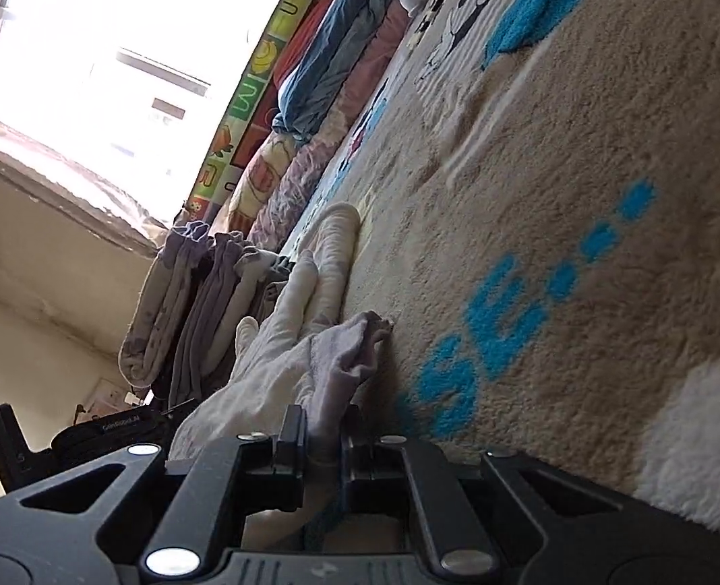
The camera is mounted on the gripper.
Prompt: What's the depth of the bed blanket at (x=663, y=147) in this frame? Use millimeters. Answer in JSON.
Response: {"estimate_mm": 86}

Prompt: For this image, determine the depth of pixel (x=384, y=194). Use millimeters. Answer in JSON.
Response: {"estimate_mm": 370}

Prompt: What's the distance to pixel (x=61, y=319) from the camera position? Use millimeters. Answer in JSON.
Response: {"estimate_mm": 2358}

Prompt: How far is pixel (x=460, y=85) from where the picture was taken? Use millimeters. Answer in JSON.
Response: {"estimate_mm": 270}

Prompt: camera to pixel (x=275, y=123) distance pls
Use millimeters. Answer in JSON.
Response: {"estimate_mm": 1441}

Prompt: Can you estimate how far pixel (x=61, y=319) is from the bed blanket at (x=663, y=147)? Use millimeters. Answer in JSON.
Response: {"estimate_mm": 2818}

